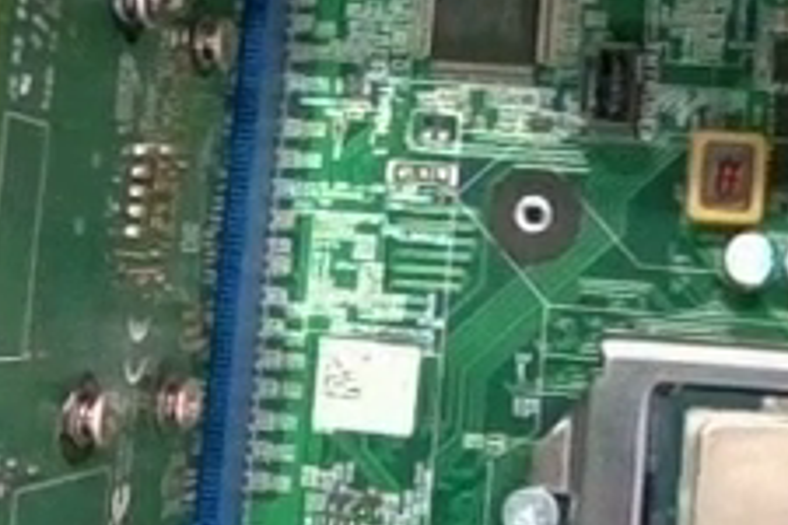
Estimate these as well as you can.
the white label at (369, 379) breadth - 1.3 cm
